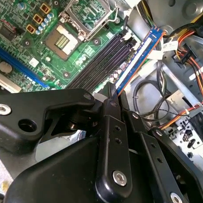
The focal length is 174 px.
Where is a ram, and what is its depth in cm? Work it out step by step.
Position in the image: (138, 60)
Endpoints: (117, 88), (159, 29)
Apparent size = √((159 - 117)² + (88 - 29)²) = 72 px
Physical size ≈ 5.9 cm
Distance from the camera = focal length · physical size / apparent size = 174 · 5.9 / 72 = 14.3 cm
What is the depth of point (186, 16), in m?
0.257
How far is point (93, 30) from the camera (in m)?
0.243
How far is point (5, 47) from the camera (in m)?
0.270
